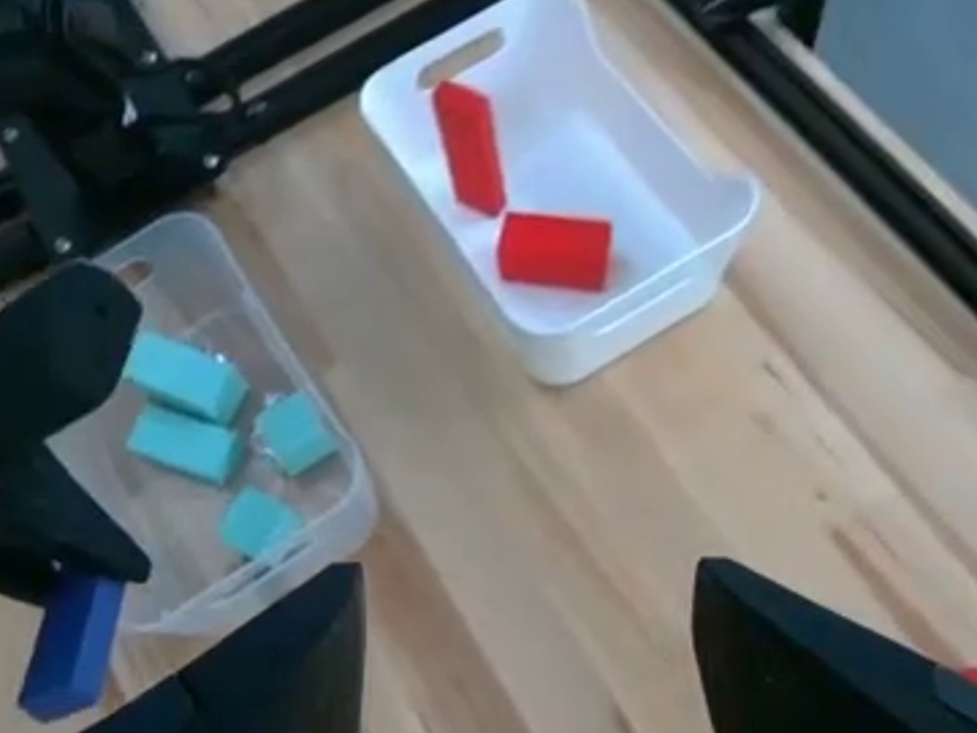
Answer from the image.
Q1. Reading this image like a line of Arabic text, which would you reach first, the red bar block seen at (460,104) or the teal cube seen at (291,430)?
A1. the red bar block

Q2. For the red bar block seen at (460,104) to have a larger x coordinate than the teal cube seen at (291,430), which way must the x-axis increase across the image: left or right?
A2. right

